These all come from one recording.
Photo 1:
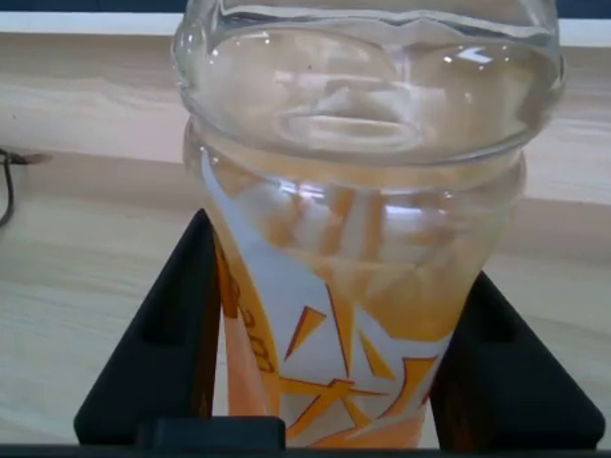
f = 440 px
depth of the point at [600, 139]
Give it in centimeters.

approximately 42.2 cm

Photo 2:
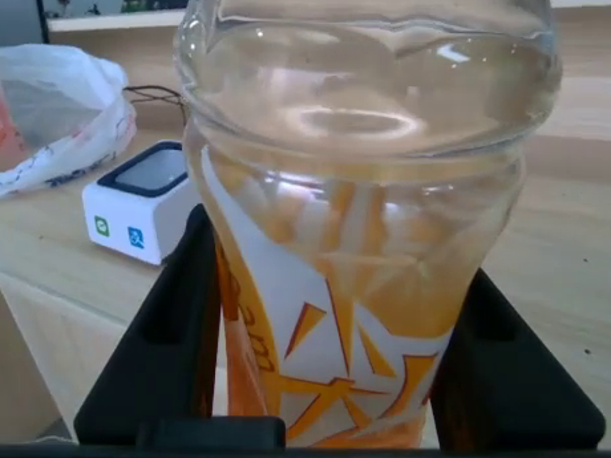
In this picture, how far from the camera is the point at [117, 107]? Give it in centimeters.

approximately 59.1 cm

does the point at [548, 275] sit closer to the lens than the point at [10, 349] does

yes

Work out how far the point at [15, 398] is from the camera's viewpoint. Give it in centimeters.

approximately 120.4 cm

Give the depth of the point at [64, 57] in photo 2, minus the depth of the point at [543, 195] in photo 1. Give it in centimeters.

18.9 cm

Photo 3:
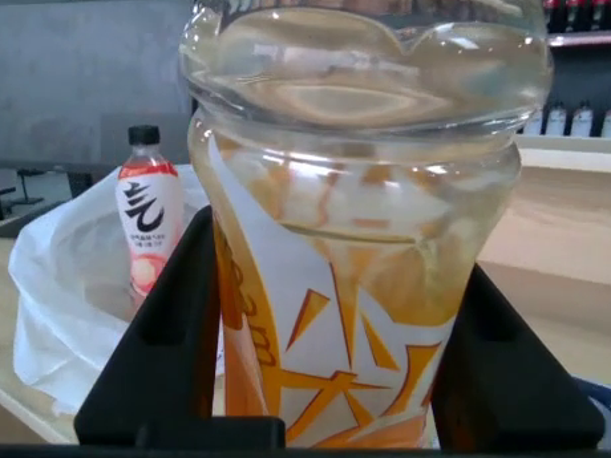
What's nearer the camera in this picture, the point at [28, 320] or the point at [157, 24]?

the point at [28, 320]

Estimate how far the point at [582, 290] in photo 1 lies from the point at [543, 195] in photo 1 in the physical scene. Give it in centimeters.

approximately 16.4 cm

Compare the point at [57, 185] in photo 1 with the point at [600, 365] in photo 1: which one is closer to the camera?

the point at [600, 365] in photo 1

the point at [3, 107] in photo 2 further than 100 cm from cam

no

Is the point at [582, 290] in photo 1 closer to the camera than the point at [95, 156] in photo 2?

yes

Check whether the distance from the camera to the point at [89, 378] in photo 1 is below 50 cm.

yes

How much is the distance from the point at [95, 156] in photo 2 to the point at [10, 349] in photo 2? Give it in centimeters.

approximately 91.5 cm

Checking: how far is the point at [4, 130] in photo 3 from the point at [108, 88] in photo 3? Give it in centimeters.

approximately 22.4 cm

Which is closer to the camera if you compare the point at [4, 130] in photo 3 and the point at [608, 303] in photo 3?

the point at [608, 303] in photo 3

